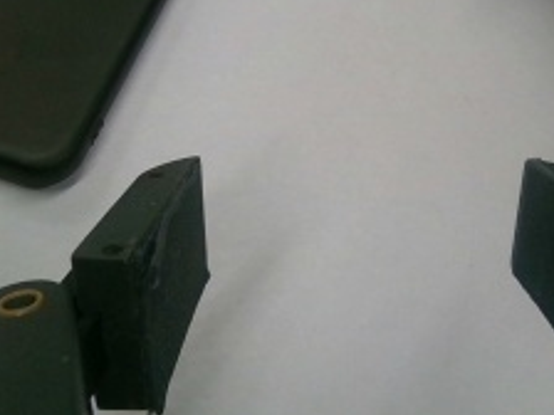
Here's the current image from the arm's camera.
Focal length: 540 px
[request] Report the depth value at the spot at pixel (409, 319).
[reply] About 0.168m.
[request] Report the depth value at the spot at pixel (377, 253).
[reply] About 0.176m.
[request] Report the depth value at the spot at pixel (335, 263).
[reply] About 0.169m.
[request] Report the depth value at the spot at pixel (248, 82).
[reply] About 0.191m.
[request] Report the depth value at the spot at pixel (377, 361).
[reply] About 0.159m.
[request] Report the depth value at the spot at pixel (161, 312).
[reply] About 0.082m.
